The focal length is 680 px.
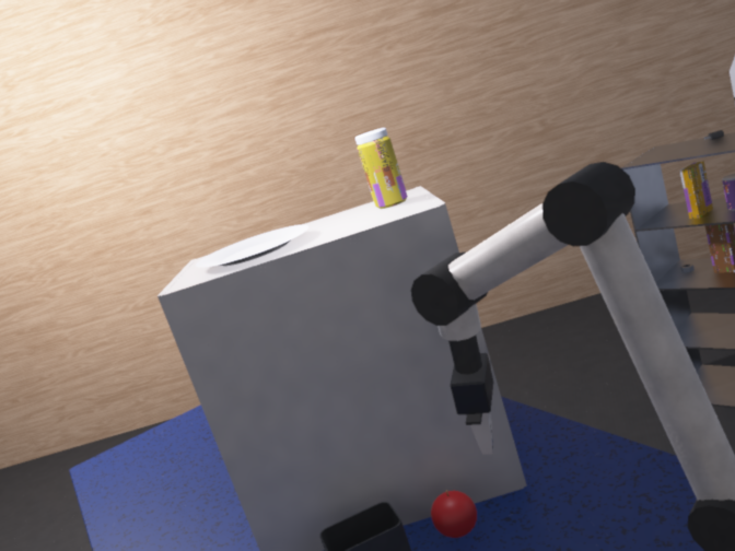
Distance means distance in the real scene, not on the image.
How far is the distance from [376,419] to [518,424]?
1.348 feet

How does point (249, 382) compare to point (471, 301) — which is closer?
point (471, 301)

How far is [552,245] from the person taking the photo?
843 mm

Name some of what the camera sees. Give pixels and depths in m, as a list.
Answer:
- plate (253, 247): 1.278 m
- jar (381, 168): 1.231 m

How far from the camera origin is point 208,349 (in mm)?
1138

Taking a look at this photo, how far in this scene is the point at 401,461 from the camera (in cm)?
120.6

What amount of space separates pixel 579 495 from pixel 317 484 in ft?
1.49

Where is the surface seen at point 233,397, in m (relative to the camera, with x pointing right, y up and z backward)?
(-0.230, -0.210, -1.160)

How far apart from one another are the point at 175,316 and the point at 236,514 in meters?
0.56

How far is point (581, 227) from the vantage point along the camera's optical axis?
794mm

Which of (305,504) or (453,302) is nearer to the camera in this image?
(453,302)

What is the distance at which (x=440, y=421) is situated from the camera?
1.19 metres

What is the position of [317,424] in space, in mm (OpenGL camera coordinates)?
(-87, -261, -1181)

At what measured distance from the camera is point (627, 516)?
108.1cm

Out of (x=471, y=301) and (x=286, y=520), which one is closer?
(x=471, y=301)

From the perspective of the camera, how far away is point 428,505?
4.033ft

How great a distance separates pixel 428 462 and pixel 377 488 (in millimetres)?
101

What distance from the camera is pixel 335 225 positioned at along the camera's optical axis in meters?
1.25
